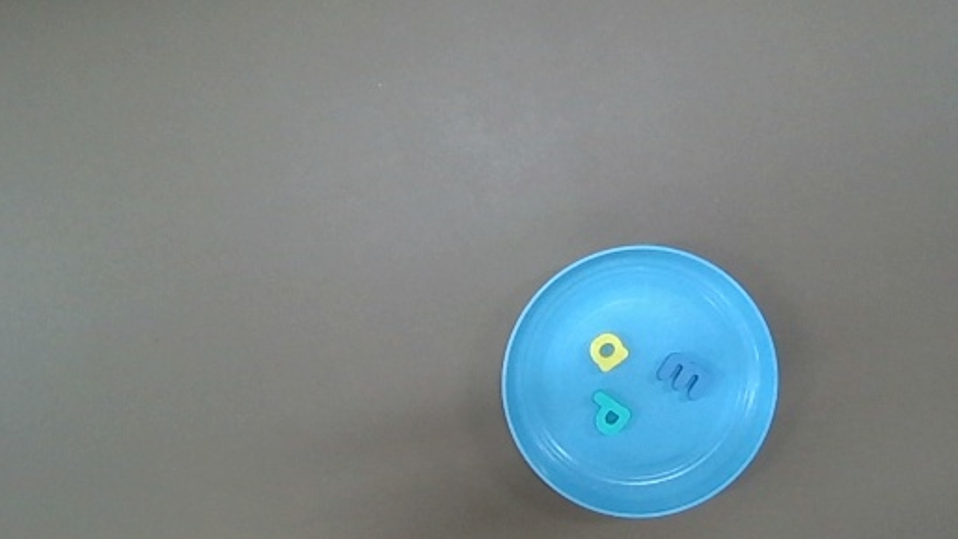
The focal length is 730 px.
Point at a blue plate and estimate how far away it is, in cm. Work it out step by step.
Location: (636, 433)
Opposite edges: (504, 382), (778, 382)
Size in the image = 778 - 504 = 274 px
Physical size ~ 19.5 cm
Depth = focal length * physical size / size in the image = 730 * 19.5 / 274 = 52.0 cm
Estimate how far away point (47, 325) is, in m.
0.534
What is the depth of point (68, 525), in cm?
54.4
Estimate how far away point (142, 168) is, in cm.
52.7
